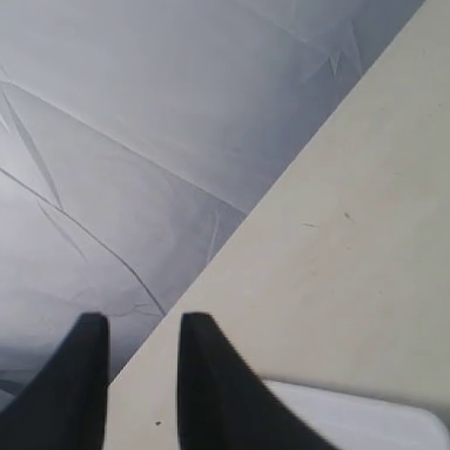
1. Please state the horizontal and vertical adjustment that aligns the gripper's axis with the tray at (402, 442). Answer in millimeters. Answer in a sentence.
The alignment correction needed for the tray at (402, 442) in the tool frame is 148 mm right and 173 mm down.
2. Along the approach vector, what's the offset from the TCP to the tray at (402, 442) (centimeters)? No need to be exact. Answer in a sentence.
The approach depth from the fingertips to the tray at (402, 442) is about 16 cm.
